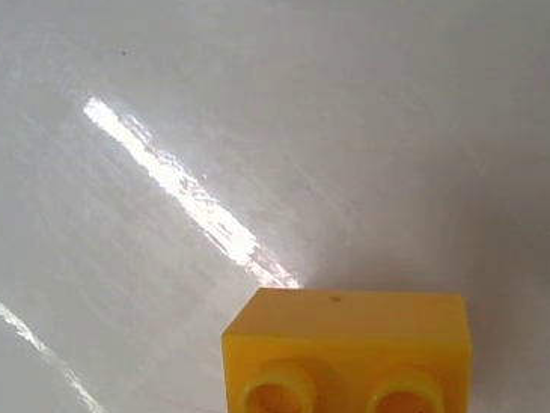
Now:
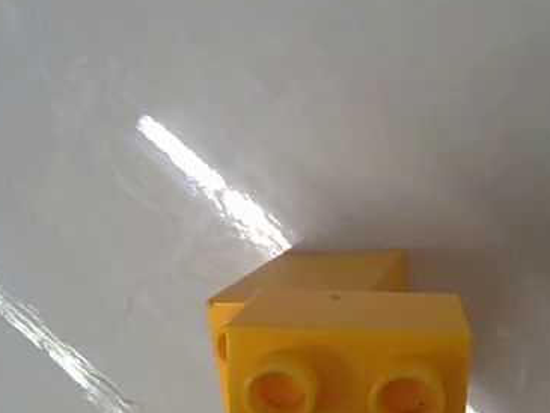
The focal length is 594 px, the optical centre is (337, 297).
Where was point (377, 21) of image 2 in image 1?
[348, 195]
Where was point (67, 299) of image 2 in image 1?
[27, 402]
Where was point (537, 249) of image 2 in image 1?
[487, 410]
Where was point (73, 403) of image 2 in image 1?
out of view
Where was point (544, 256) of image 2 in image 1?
out of view
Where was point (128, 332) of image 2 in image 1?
out of view
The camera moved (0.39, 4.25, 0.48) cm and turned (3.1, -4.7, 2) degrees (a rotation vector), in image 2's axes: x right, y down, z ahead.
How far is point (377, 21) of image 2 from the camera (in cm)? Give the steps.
Same point in image 1: (348, 195)
Lens distortion: small
Corrected for the turn = (348, 195) rotated by (-3.1, 4.7, -2) degrees = (394, 226)
Shift in y = 226 - 21 = 205 px
Pixels from centre = 226 - 297 = -71 px
Depth = (focal length * move down - pixels from centre * move ahead) / shift = (594 * 4.25 - (-71) * 0.48) / 205 = (2524.5 - (-34.08)) / 205 = 2558.58 / 205 = 12.5 cm
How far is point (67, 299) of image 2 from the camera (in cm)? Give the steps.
Same point in image 1: (27, 402)
Lens distortion: small
Corrected for the turn = (27, 402) rotated by (-3.1, 4.7, -2) degrees = (88, 441)
Shift in y = 441 - 299 = 142 px
Pixels from centre = 441 - 297 = 144 px
Depth = (focal length * move down - pixels from centre * move ahead) / shift = (594 * 4.25 - 144 * 0.48) / 142 = (2524.5 - 69.12) / 142 = 2455.38 / 142 = 17.3 cm
